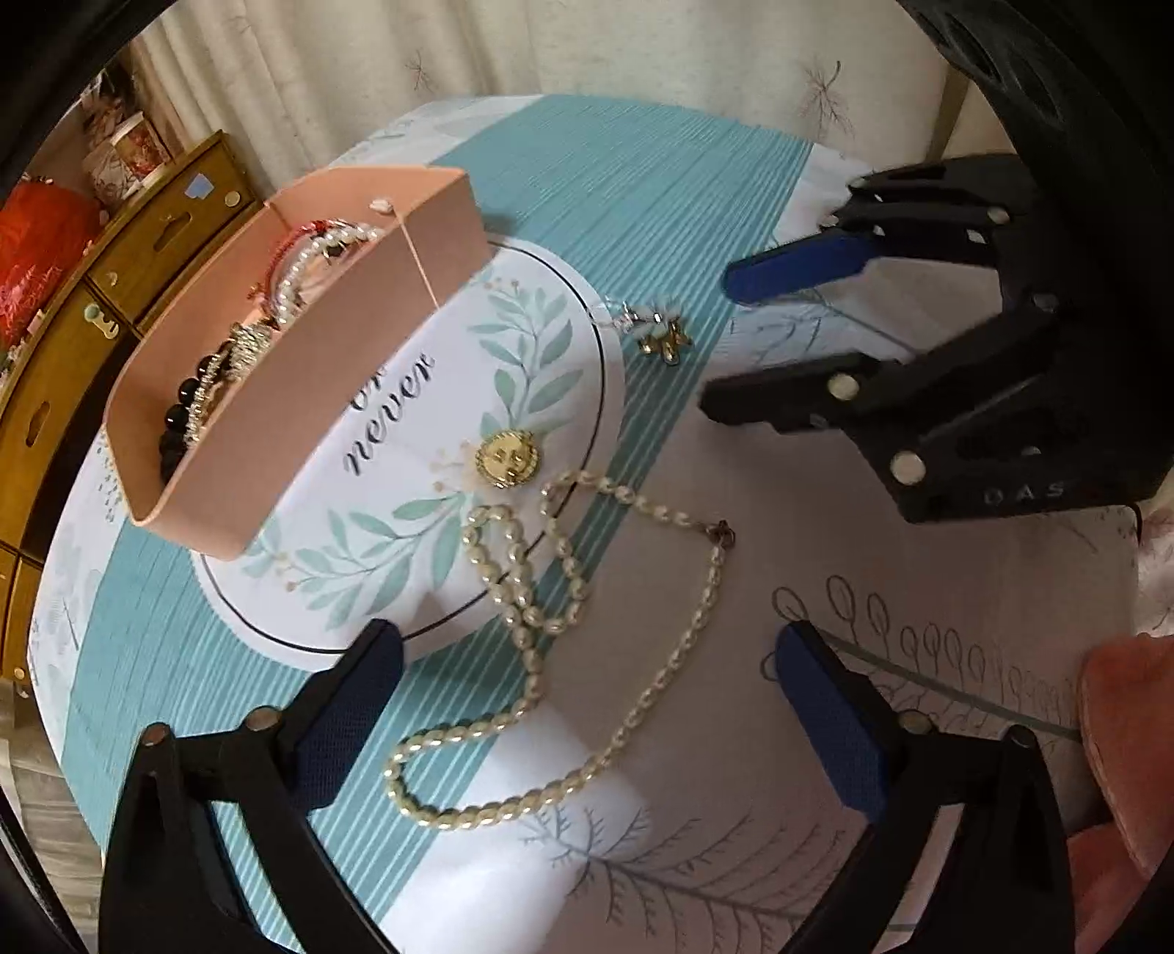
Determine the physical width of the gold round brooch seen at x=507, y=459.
Best guess: 2.1 cm.

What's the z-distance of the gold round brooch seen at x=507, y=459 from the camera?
Somewhere near 13.6 cm.

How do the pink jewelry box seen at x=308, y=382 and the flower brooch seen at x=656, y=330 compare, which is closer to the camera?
That's the pink jewelry box.

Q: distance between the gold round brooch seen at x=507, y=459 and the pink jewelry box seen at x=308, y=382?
I get 7.8 cm.

